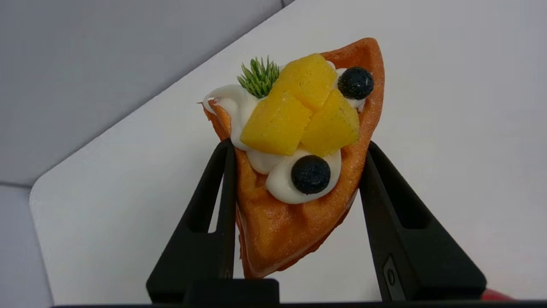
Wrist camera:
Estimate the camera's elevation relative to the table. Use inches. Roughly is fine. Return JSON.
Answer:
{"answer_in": 11}
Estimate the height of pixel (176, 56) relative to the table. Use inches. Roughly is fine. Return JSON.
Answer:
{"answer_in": 1}
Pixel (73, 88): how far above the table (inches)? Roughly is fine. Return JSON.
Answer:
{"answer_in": 3}
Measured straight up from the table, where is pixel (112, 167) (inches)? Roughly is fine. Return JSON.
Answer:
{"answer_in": 0}
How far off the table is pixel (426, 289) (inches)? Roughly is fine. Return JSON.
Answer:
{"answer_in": 8}
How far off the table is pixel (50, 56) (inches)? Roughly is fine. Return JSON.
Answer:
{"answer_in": 4}
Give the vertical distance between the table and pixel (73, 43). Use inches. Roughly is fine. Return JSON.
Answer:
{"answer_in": 4}
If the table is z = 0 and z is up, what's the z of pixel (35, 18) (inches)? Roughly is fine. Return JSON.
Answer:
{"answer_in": 5}
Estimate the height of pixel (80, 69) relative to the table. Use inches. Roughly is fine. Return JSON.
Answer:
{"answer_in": 3}
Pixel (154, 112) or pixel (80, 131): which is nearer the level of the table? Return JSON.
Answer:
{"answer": "pixel (154, 112)"}
